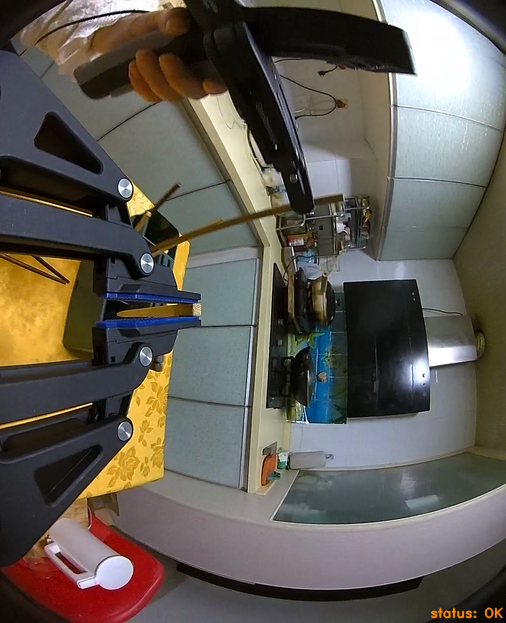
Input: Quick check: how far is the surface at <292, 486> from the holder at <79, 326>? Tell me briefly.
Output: Around 112.3 cm.
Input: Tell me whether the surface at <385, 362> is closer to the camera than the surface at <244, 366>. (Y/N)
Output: N
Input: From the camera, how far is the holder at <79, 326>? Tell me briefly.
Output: 28.6 cm, roughly.
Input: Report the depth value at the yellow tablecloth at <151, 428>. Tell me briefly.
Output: The depth is 47.2 cm.
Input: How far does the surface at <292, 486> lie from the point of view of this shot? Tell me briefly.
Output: Maybe 90.5 cm.
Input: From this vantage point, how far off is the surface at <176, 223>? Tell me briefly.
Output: Roughly 111.0 cm.
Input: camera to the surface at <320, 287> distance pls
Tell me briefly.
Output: I'd estimate 123.5 cm.
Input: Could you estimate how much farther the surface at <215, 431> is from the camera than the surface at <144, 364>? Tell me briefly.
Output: The surface at <215, 431> is 87.1 cm farther back.
